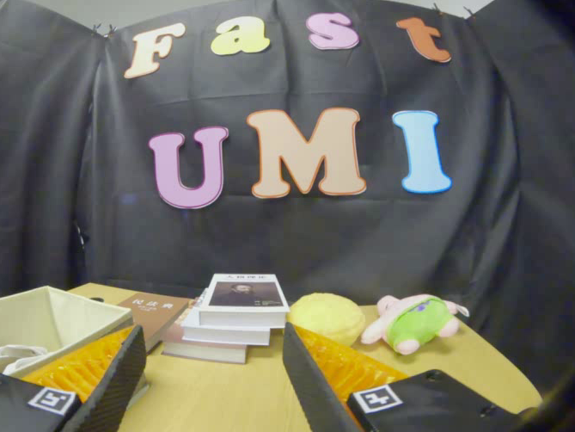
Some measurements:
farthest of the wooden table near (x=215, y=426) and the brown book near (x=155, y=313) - The brown book.
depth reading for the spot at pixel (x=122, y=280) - 96.9 centimetres.
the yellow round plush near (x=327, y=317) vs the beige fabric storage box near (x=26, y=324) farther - The yellow round plush.
